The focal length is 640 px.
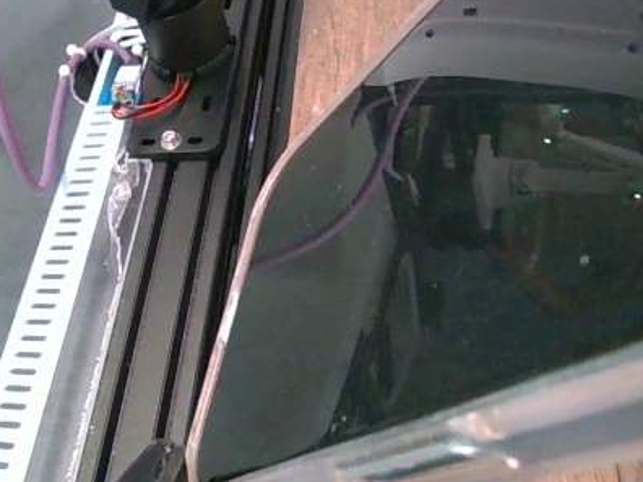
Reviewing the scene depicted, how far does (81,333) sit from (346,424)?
349 millimetres

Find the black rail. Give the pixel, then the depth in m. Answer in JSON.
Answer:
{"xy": [177, 221], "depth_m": 0.417}

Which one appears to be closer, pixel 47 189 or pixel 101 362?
pixel 101 362

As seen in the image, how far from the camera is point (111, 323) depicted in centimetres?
37.9

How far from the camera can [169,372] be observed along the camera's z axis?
363 mm

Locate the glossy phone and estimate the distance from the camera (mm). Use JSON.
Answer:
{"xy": [499, 266], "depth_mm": 59}

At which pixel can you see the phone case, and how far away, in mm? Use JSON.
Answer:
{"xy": [466, 437], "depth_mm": 51}

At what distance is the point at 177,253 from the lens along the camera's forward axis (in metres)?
0.403

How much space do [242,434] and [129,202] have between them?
36.5 cm

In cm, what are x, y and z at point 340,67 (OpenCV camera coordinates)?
(1.3, -12.9, 47.5)

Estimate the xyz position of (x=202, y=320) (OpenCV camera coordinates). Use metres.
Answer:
(-0.072, 0.048, 0.377)

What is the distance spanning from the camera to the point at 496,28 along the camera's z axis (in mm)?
82

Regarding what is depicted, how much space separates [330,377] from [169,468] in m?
0.027

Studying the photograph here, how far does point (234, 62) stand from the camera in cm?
47.6

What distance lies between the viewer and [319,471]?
6.7cm

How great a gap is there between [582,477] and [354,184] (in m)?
0.279

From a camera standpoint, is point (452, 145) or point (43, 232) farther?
point (43, 232)

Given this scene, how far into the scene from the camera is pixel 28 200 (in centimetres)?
44.0

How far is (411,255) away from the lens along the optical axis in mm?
73

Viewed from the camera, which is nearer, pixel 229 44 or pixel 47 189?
pixel 47 189
